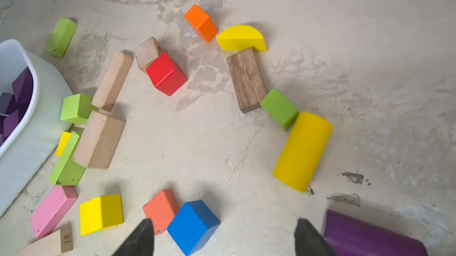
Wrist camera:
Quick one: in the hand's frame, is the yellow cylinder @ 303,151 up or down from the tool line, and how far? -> 2.2cm down
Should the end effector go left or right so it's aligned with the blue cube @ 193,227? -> left
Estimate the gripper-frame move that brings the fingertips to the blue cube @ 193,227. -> 2.9cm left, 8.5cm down, 6.9cm forward
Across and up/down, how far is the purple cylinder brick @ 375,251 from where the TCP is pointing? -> 10.0cm right, 5.9cm down
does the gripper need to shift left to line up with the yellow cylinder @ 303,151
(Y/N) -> N
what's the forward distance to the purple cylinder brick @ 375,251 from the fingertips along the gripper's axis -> 3.3cm
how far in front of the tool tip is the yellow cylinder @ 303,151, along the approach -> 8.6cm
